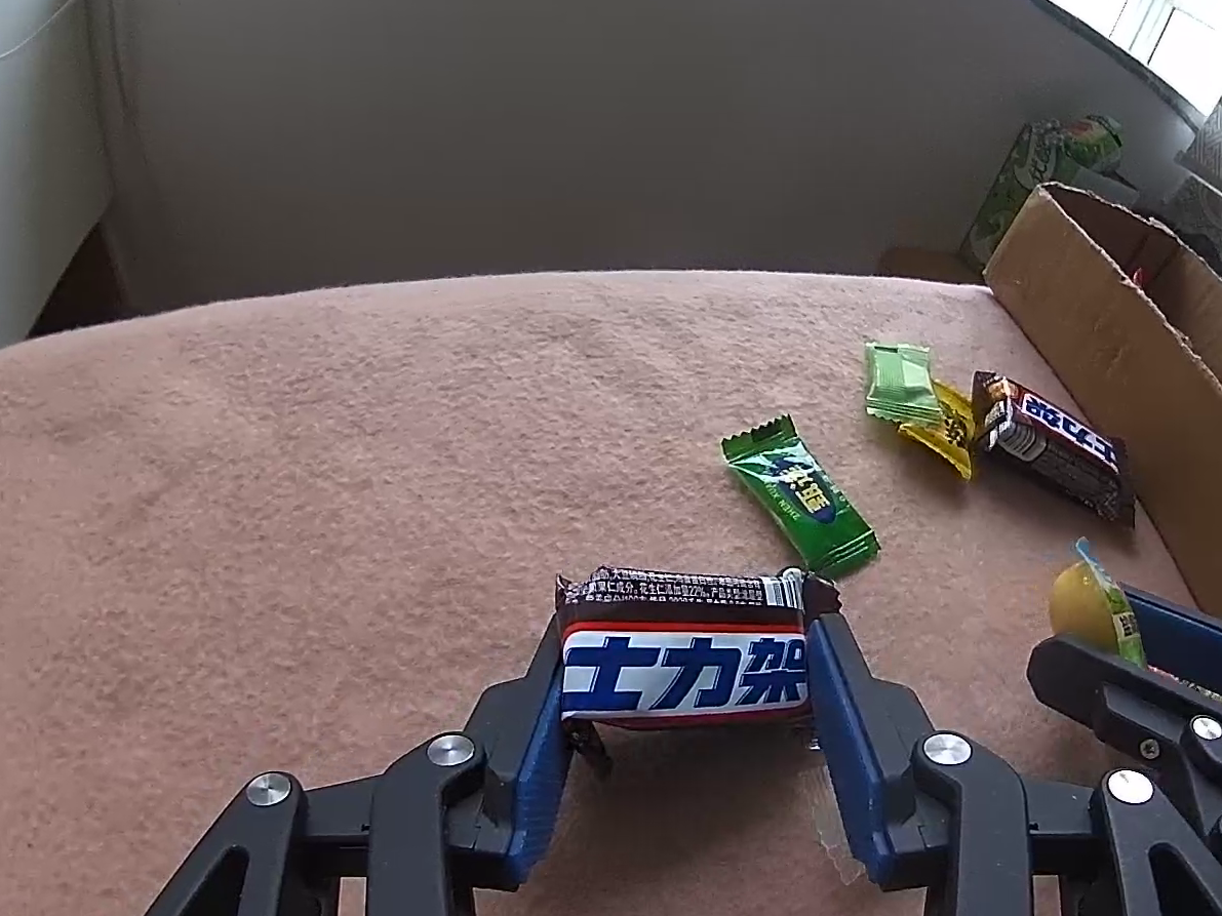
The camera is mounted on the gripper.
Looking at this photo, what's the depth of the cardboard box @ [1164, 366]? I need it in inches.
about 7.6 inches
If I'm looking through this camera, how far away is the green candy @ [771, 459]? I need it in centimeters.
about 17.4 centimeters
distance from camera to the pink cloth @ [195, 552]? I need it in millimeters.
about 116 millimeters
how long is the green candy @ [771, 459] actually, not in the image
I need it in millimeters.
about 47 millimeters
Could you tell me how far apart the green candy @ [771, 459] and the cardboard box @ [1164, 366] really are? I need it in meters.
about 0.163 meters
